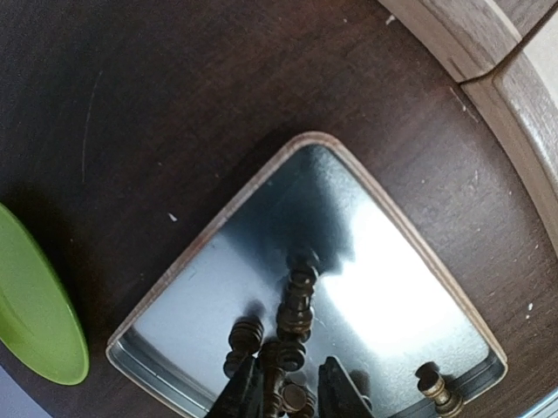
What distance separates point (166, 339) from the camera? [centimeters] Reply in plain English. The range from the camera to point (166, 339) is 14.5 cm.
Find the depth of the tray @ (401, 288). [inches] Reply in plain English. Relative to the camera, the tray @ (401, 288) sits at a depth of 4.8 in.
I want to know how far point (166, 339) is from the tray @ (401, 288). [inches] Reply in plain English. The straight-line distance between point (166, 339) and the tray @ (401, 288) is 4.9 in.
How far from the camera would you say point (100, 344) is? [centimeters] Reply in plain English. Seen from the camera, point (100, 344) lies at a depth of 15.7 cm.
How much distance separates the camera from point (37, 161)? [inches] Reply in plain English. The depth of point (37, 161) is 4.8 in.
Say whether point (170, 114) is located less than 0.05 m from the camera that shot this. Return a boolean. False
